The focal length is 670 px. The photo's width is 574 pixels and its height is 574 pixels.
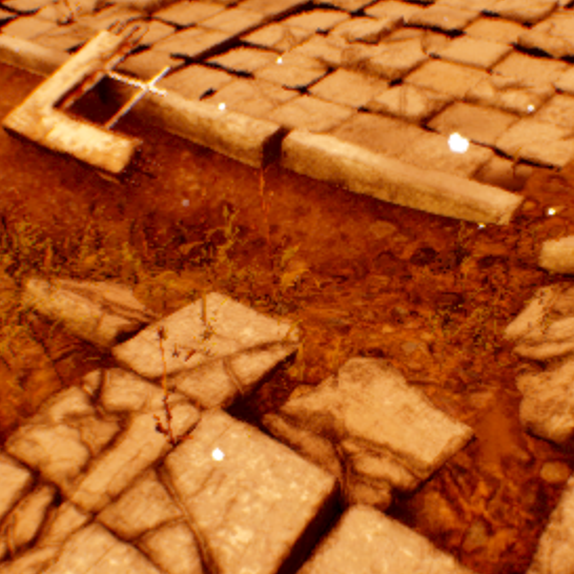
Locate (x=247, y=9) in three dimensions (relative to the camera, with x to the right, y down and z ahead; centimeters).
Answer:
(-51, -406, 1034)

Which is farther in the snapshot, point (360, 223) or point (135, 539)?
point (360, 223)

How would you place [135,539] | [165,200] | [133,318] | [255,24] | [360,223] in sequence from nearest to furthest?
[135,539] → [133,318] → [360,223] → [165,200] → [255,24]

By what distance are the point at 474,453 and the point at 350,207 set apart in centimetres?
363

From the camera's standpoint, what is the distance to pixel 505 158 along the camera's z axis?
6.77 meters

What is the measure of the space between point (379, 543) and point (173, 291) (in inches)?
101

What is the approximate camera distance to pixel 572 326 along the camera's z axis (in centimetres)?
414

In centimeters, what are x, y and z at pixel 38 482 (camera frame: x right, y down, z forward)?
(-119, 97, 342)

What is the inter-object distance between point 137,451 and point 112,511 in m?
0.32

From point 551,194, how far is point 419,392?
335 centimetres

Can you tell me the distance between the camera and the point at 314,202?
6.76 m

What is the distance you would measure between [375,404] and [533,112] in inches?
201

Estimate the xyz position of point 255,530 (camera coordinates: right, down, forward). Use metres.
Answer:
(-0.13, 1.12, 3.03)

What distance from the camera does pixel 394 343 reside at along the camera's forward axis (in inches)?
170

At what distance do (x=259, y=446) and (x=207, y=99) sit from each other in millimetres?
5670

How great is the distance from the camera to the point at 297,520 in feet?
9.99

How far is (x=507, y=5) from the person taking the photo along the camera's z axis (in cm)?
974

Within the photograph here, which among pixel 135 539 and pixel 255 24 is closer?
pixel 135 539

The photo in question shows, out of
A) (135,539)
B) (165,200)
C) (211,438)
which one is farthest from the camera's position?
(165,200)

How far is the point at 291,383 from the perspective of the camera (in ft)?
12.9

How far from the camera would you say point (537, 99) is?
7538 mm

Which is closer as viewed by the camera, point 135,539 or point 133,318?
point 135,539

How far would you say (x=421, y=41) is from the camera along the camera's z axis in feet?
30.0
